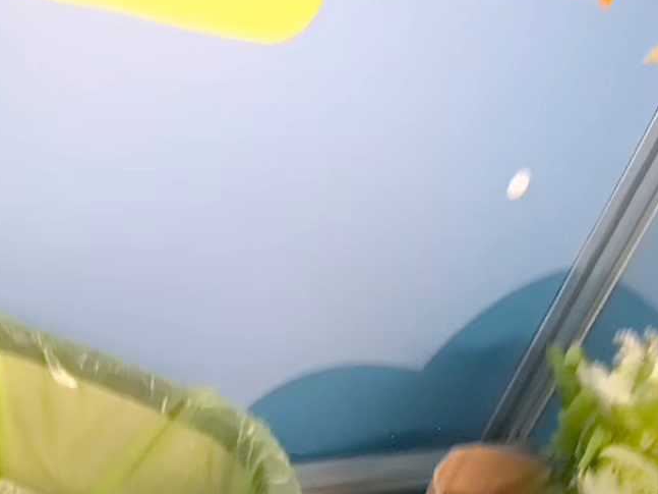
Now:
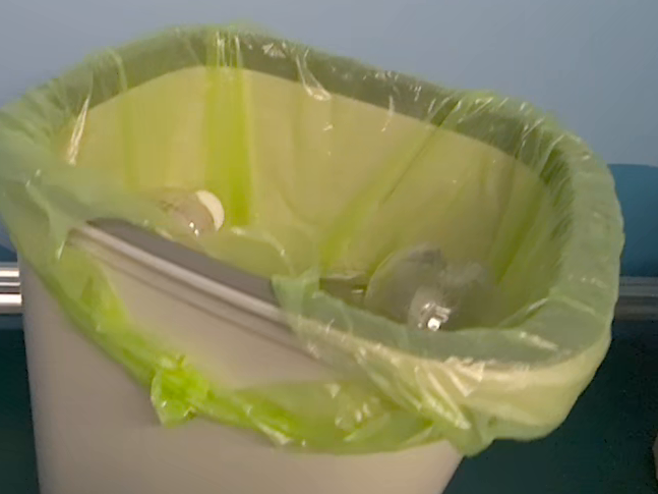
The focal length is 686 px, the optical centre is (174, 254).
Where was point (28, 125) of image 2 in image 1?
out of view
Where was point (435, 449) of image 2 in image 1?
out of view
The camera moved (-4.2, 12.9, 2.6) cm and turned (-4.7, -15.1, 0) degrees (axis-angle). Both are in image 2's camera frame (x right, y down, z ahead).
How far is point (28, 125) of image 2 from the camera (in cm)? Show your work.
In image 1: out of view, so can't triangulate
Depth ≈ 28.7 cm
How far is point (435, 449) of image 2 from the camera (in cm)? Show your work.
In image 1: out of view, so can't triangulate
Depth ≈ 24.7 cm
